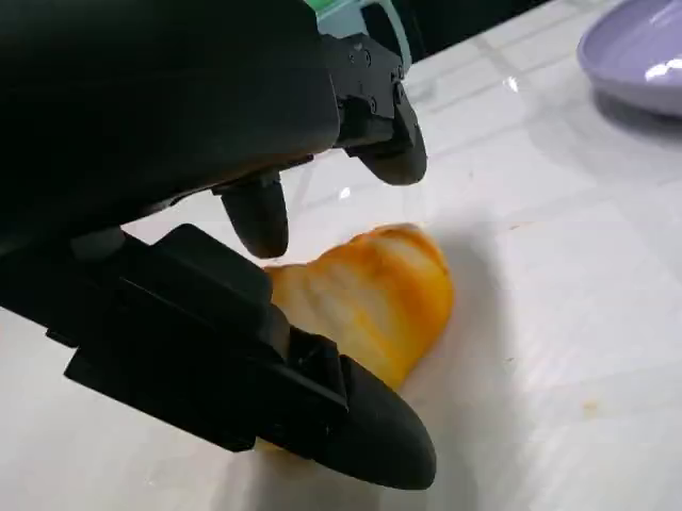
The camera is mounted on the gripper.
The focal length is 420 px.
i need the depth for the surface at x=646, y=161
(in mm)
212 millimetres

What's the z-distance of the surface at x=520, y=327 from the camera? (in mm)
174 millimetres

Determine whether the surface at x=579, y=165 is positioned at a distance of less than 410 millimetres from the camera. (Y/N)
Y

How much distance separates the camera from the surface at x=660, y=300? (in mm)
156 millimetres

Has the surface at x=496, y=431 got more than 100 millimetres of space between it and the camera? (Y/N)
Y

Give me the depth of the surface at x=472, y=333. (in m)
0.182 metres

